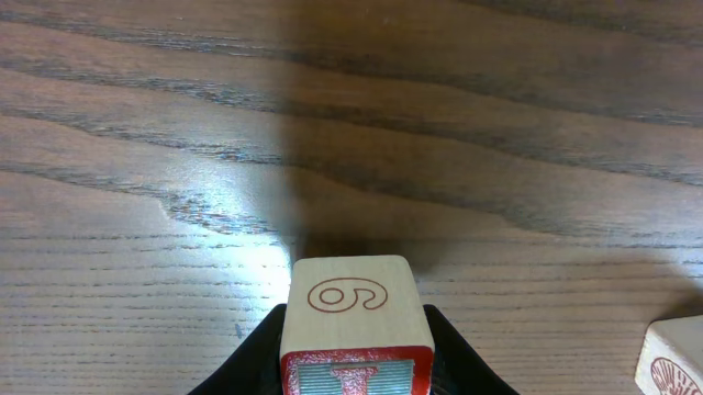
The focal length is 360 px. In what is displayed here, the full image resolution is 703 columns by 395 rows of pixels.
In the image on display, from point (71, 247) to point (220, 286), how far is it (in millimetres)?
41

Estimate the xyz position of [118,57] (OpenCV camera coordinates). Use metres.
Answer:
(-0.052, -0.031, 0.078)

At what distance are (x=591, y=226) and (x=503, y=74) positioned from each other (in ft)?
0.173

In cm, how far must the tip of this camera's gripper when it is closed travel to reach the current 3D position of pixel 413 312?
2.4

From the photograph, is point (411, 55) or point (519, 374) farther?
point (519, 374)

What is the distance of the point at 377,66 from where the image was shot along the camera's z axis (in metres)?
0.081

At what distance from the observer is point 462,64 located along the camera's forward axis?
8.1 centimetres

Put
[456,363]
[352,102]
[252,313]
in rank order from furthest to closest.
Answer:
1. [252,313]
2. [352,102]
3. [456,363]

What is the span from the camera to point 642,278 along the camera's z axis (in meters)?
0.109

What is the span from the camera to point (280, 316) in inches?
3.24

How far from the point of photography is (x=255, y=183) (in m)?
0.092

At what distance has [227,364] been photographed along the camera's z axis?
62 mm

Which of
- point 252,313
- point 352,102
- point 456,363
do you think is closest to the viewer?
point 456,363

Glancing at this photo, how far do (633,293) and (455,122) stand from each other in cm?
8.4

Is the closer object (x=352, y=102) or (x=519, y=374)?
(x=352, y=102)

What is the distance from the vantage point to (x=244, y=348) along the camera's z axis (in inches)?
2.70

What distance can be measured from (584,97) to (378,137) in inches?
1.99

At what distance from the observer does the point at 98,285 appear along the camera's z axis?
0.340 ft

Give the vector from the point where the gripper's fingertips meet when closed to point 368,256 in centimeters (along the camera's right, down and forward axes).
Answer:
(0.5, -1.8, 0.1)

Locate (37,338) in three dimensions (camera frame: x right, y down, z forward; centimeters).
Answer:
(-10.0, 4.5, 11.2)

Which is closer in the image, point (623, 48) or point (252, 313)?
point (623, 48)

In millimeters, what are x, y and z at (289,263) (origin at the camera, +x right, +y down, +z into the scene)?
(-19, 19, 103)

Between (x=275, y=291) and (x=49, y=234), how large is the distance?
0.206 feet

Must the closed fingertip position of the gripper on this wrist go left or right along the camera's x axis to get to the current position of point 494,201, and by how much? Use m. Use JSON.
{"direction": "right", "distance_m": 0.039}

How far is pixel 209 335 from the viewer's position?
11.3 centimetres

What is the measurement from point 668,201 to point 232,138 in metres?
0.118

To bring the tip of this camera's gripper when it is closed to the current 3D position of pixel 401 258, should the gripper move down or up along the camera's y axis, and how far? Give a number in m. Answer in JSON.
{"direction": "up", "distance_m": 0.017}
